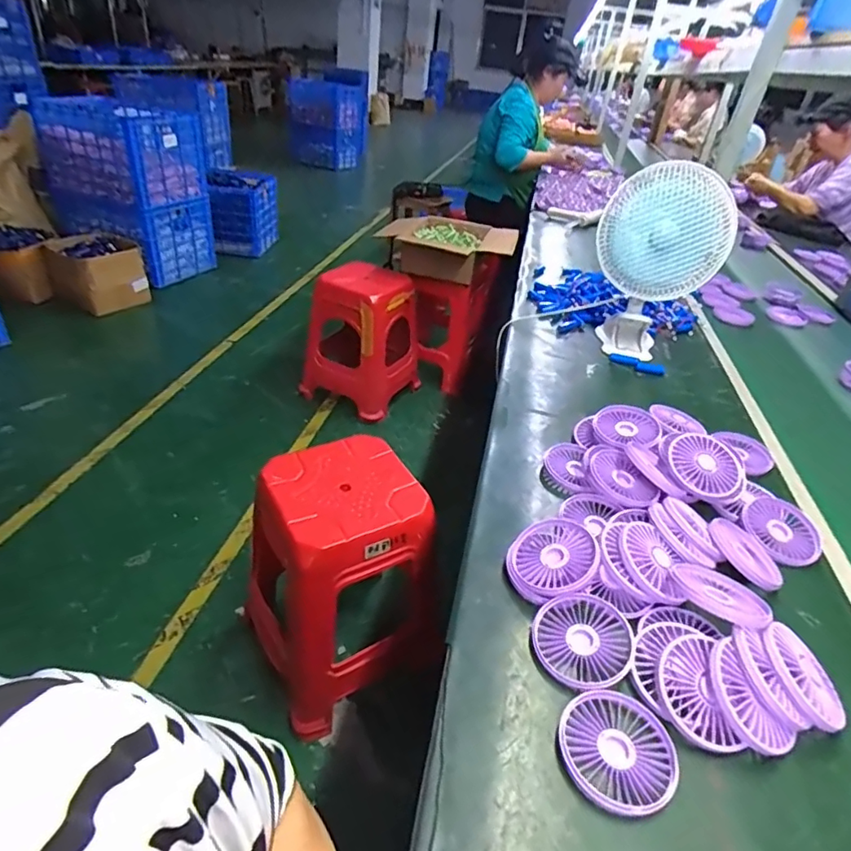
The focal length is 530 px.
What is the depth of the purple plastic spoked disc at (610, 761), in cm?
42.4
